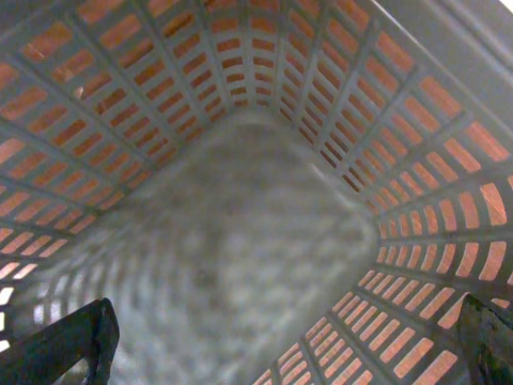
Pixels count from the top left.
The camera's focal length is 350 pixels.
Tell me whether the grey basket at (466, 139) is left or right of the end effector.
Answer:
right
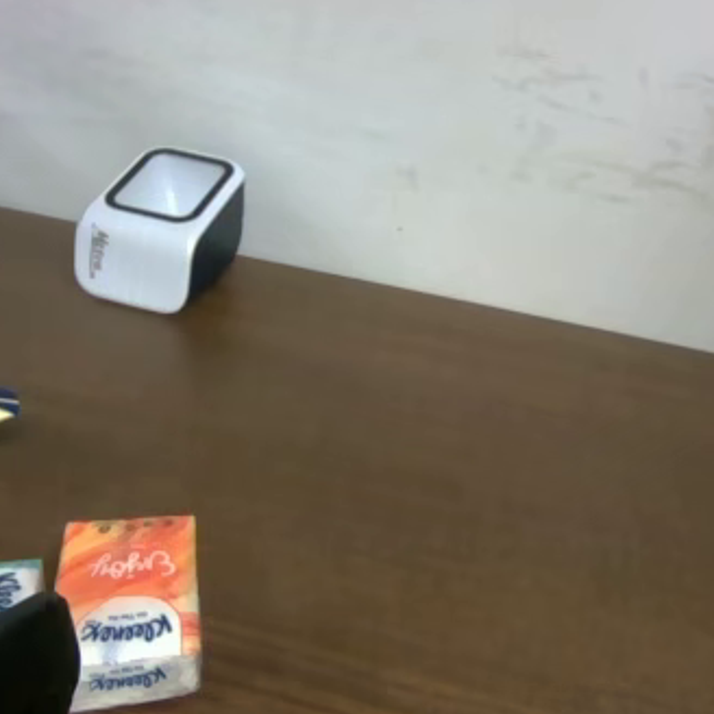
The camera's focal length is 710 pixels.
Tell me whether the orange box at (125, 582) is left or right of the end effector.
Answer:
left
